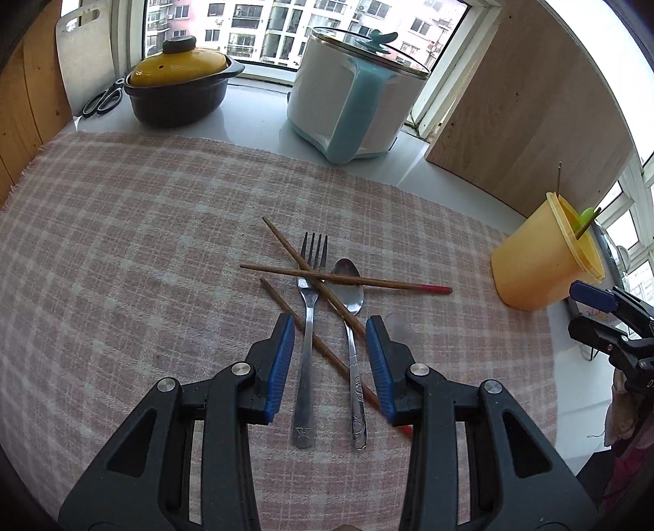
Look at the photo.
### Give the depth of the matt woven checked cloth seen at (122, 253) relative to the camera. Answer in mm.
Close to 172 millimetres.

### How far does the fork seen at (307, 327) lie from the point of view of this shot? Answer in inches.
Depth: 7.7 inches.

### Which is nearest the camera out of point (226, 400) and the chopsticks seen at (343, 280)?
Point (226, 400), it seems.

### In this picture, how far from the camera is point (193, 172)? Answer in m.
Roughly 0.238 metres from the viewpoint.

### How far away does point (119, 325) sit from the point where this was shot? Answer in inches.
About 5.7 inches from the camera.

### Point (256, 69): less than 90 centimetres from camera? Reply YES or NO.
YES

